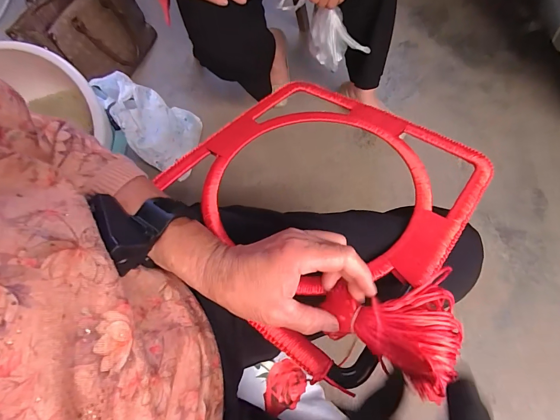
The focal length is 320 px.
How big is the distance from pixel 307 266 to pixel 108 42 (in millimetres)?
1044

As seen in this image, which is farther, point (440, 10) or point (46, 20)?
point (440, 10)

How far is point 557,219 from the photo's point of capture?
830 mm

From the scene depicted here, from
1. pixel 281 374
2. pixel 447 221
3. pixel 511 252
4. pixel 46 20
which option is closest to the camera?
pixel 447 221

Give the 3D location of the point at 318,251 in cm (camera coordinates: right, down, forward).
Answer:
(3.2, 3.3, 25.6)

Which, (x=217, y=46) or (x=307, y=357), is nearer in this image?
(x=307, y=357)

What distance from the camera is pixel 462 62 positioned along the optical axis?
1.023m

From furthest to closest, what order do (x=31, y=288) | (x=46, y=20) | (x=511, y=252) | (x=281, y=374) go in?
(x=46, y=20)
(x=511, y=252)
(x=281, y=374)
(x=31, y=288)

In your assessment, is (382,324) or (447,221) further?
(447,221)

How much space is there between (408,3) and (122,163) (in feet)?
4.213

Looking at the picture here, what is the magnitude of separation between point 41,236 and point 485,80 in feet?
3.915

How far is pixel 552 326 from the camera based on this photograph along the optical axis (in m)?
0.739

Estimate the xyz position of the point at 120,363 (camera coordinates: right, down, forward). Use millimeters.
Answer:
(-102, 100, 223)

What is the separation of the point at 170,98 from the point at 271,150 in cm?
41.4

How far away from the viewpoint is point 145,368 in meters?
0.227

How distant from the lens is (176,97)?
1.109 meters

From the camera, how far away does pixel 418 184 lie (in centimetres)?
36.4

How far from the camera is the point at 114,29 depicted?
0.994 metres

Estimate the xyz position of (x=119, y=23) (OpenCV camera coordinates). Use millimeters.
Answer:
(-461, -545, 996)

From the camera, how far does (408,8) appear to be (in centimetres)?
115.9

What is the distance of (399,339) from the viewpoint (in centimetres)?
24.2

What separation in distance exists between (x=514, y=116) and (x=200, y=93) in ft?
3.371

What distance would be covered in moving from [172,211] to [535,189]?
102.9cm
